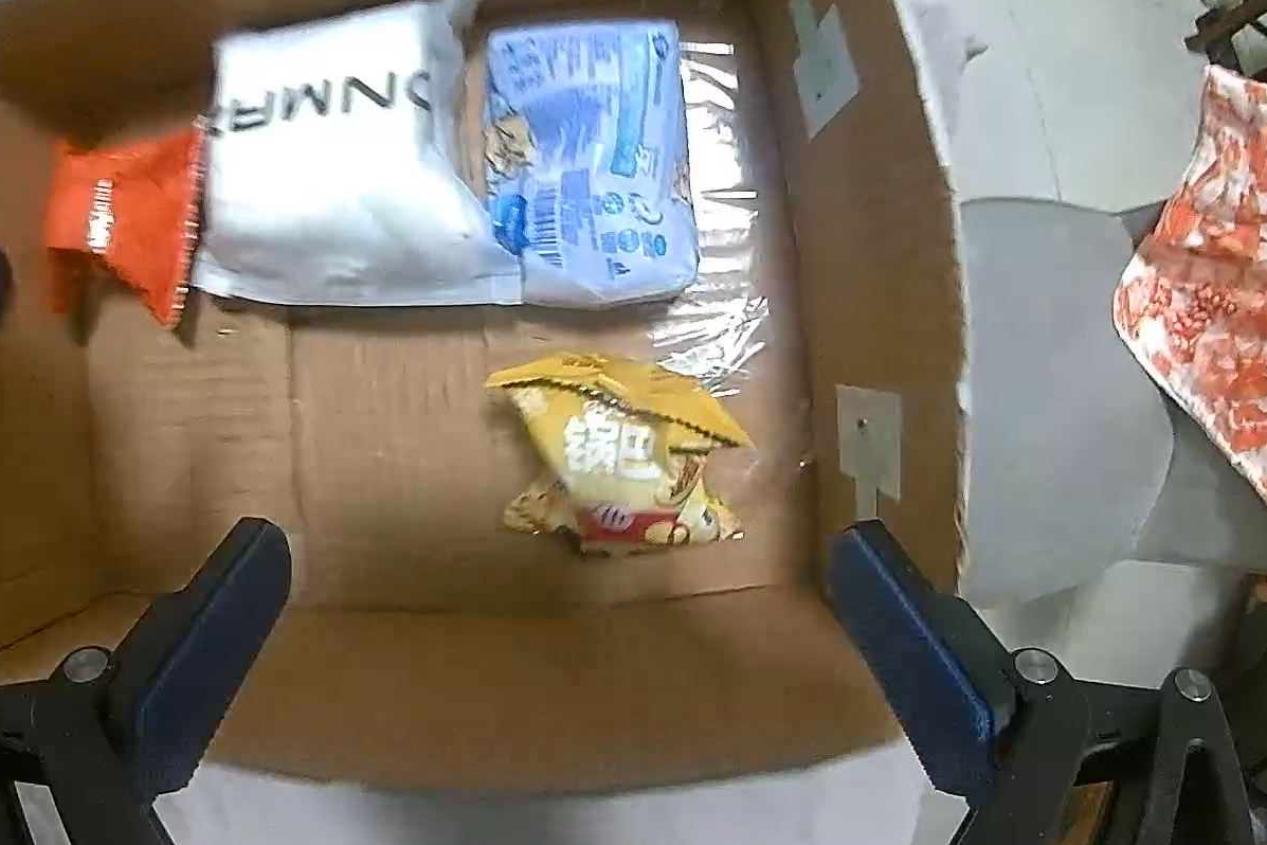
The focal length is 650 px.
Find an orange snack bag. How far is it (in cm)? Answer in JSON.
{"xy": [125, 218], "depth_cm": 21.1}
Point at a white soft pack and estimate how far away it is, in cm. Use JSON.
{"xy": [337, 165], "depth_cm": 18.6}
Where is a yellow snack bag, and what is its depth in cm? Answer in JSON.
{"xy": [628, 456], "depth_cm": 18.1}
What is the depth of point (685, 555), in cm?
22.6
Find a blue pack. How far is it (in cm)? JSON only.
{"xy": [596, 171], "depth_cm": 18.7}
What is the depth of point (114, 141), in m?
0.250
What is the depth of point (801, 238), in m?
0.216
